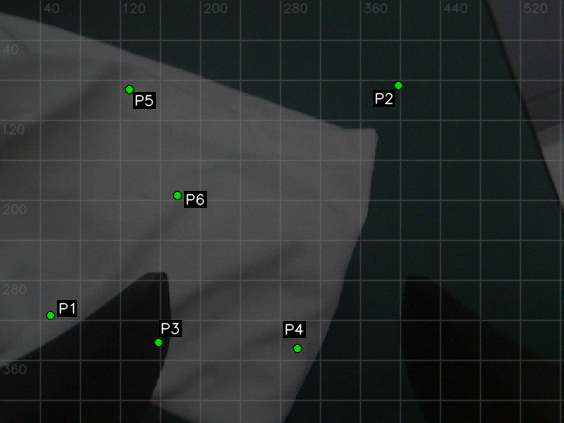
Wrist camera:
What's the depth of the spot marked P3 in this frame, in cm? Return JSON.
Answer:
{"answer_cm": 11.1}
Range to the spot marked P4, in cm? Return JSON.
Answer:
{"answer_cm": 24.2}
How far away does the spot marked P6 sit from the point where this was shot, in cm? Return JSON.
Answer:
{"answer_cm": 24.2}
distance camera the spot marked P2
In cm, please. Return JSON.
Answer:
{"answer_cm": 25.7}
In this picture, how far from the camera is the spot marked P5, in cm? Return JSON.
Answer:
{"answer_cm": 25.2}
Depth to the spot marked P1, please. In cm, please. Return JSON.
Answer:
{"answer_cm": 22.6}
